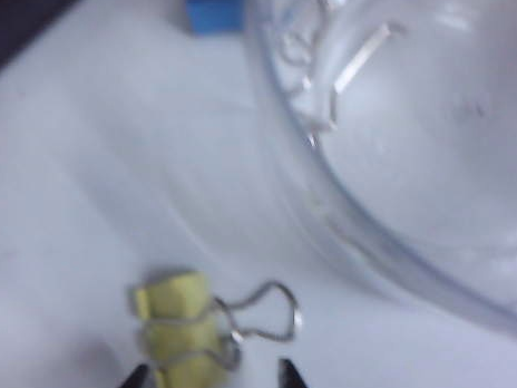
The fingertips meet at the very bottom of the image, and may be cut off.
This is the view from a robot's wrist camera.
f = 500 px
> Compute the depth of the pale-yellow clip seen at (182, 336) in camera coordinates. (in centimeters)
12.1 centimetres.
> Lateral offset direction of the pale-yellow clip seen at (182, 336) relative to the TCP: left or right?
Left.
